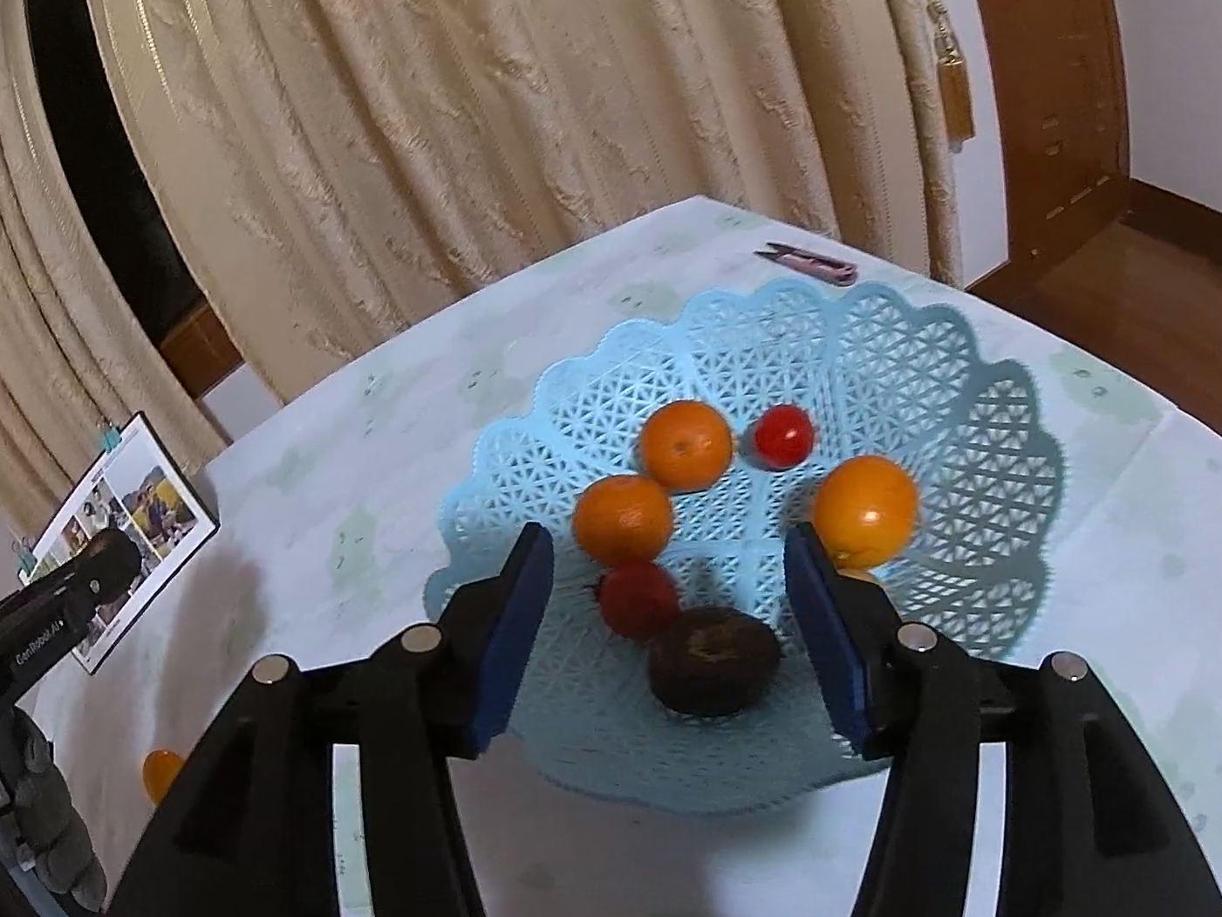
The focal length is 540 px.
(1) Down or up: in the picture, where is the small red fruit at pixel (x=784, y=436) compared with the dark brown fruit at pixel (x=714, y=659)?
A) up B) down
Solution: A) up
(2) At a 44 mm opening, is the small red fruit at pixel (x=784, y=436) narrow enough for the gripper fingers?
A) No B) Yes
Solution: B) Yes
(3) For the basket at pixel (x=889, y=353) to end up horizontally centred in the image, which way sideways does it need to move?
A) left B) right
Solution: A) left
(4) vertically in the picture, does the dark brown fruit at pixel (x=714, y=659) go down or up to reach the basket at pixel (x=889, y=353)?
A) up B) down
Solution: A) up
(5) Relative to where the small red fruit at pixel (x=784, y=436) is, is the dark brown fruit at pixel (x=714, y=659) closer to the lens or farther from it?
A) closer B) farther
Solution: A) closer
(6) To get the basket at pixel (x=889, y=353) over to the dark brown fruit at pixel (x=714, y=659), would it have to move closer to the camera or farther from the camera?
A) closer B) farther
Solution: A) closer
